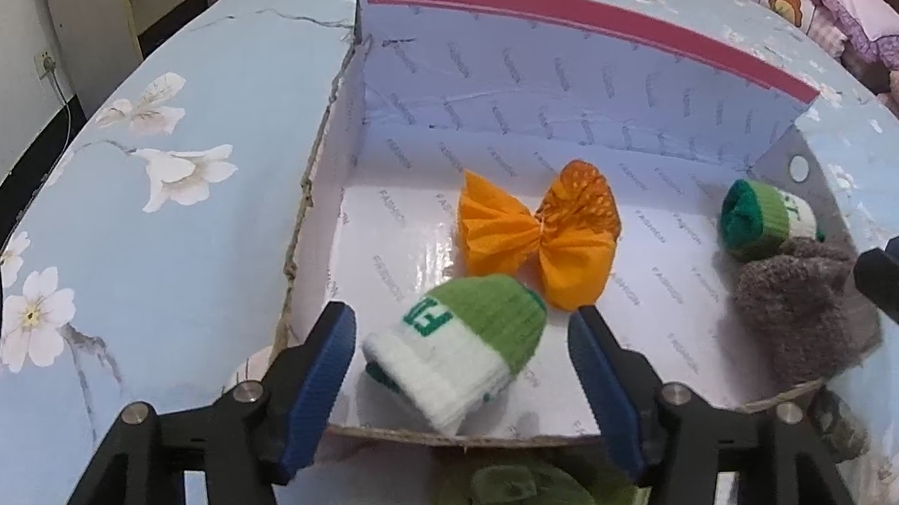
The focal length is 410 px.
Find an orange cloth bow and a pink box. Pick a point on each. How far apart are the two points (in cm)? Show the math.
Orange cloth bow: at (536, 232), depth ≈ 16.2 cm
Pink box: at (583, 13), depth ≈ 16.8 cm
Offset across the image ≈ 10.2 cm
Depth offset = 16.8 − 16.2 = 0.6 cm
Straight-line distance = √(offset across the image² + depth offset²) = √(10.2² + 0.6²) = 10.2 cm
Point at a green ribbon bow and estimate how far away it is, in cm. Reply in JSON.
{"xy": [530, 504], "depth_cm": 11.4}
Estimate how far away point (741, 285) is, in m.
0.16
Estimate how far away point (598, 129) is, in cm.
22.9
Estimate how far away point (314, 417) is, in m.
0.08
